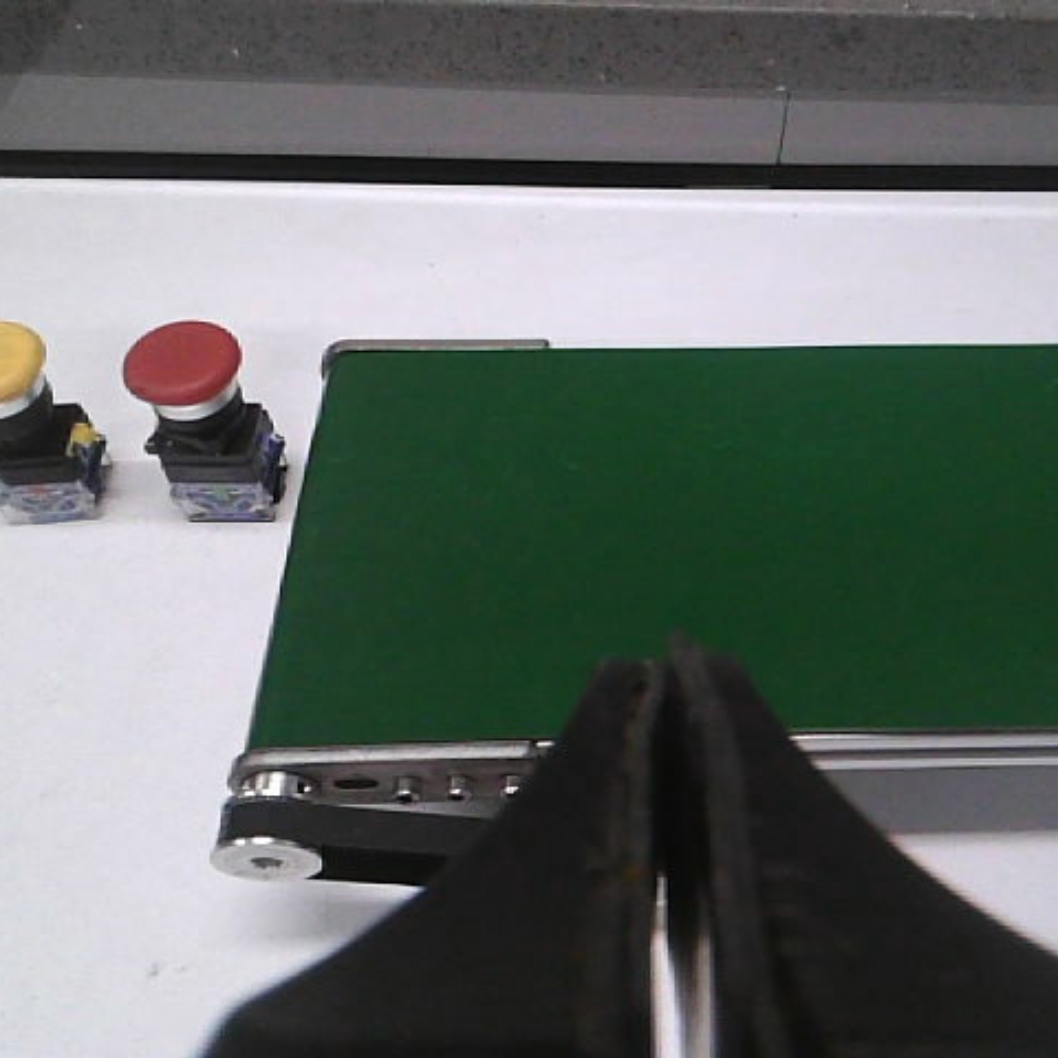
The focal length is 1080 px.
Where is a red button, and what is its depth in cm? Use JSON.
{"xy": [184, 362], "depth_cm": 36.6}
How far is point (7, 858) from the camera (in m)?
0.33
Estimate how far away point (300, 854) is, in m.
0.28
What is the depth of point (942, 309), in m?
0.50
